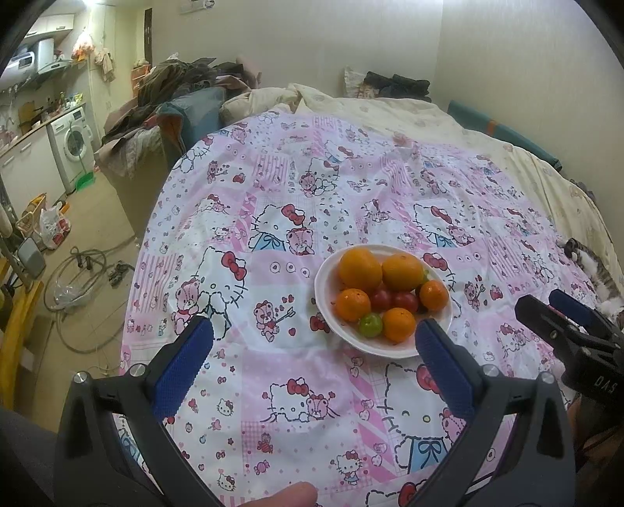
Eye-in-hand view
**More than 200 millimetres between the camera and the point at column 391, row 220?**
yes

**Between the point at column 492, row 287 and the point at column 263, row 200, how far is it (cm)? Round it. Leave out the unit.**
47

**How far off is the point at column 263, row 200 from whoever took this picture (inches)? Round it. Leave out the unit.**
18

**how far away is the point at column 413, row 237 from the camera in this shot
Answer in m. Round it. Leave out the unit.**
0.42

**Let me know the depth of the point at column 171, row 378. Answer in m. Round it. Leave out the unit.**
0.06

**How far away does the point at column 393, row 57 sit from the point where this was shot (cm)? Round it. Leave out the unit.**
124

